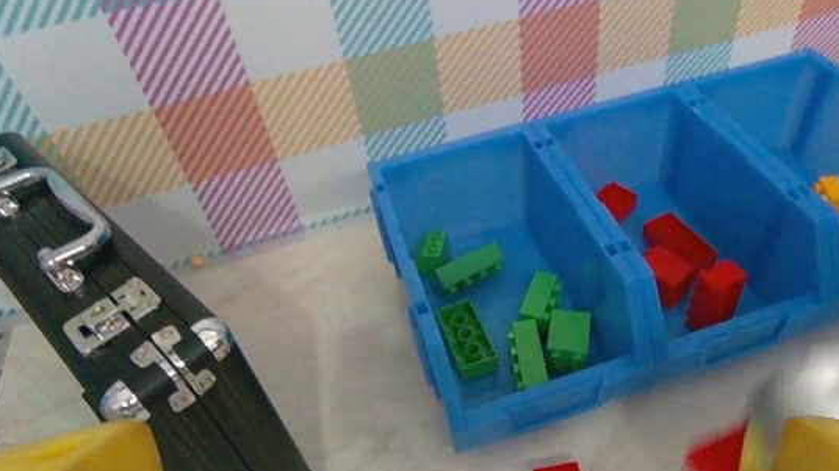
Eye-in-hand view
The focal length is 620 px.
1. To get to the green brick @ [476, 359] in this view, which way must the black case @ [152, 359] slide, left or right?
right
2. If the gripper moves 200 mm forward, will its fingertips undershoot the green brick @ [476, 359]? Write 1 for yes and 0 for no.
1
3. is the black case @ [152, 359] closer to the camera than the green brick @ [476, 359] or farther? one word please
closer
